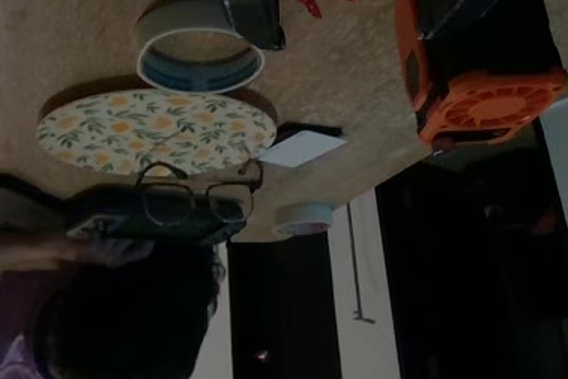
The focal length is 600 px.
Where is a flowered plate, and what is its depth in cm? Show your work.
Pixel: (122, 131)
Opposite edges: (36, 131), (275, 131)
Size in pixels = 275 - 36 = 239 px
Actual size ≈ 18.8 cm
Depth = focal length * actual size / size in pixels = 600 * 18.8 / 239 = 47.2 cm
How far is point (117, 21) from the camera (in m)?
0.350
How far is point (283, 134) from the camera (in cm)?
54.1
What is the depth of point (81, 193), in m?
0.646
